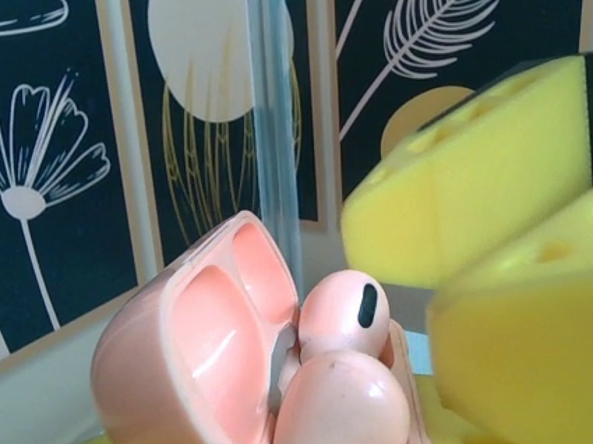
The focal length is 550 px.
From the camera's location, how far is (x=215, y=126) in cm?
73.7

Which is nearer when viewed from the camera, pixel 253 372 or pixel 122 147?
pixel 253 372

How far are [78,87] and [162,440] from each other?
0.56 meters

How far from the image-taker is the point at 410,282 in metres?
0.11

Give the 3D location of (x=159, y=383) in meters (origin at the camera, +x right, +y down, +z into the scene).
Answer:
(-0.013, 0.016, 0.056)

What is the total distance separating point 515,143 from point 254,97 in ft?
2.35

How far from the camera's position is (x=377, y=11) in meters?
0.70

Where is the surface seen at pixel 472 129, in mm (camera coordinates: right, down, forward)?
(35, -19, 108)

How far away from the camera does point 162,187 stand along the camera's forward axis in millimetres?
669

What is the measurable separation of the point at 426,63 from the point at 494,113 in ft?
2.04

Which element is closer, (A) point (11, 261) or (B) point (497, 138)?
(B) point (497, 138)

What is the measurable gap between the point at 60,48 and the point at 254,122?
324 mm

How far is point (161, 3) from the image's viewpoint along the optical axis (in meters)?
0.63

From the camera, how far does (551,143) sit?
0.11 metres

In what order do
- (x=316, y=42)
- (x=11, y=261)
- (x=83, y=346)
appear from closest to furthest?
(x=11, y=261) → (x=83, y=346) → (x=316, y=42)

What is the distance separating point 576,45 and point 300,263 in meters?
0.50

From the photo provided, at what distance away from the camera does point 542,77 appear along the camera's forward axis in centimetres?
11.3

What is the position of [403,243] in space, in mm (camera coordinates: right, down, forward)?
(22, 4, 110)

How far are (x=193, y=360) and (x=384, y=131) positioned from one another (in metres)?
0.71

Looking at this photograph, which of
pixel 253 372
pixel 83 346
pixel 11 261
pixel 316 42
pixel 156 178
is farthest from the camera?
pixel 316 42

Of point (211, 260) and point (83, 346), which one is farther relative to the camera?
point (83, 346)

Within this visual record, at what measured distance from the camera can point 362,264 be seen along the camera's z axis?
11.0 centimetres

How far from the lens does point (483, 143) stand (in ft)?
0.36
